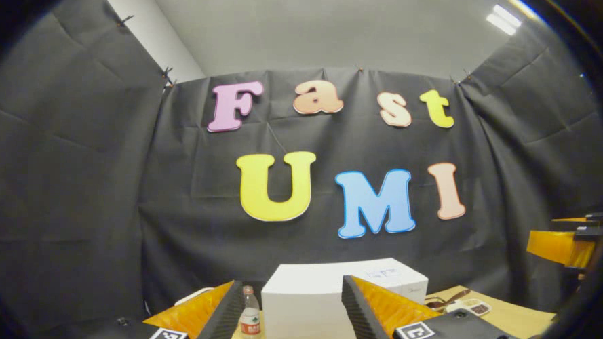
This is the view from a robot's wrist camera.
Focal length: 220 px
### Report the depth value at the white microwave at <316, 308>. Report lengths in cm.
42.6 centimeters

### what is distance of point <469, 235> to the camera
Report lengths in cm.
80.6 centimeters

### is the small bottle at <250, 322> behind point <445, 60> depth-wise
no

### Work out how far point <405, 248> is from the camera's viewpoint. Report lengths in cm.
82.2 centimeters

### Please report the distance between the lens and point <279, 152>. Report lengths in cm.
98.6 centimeters

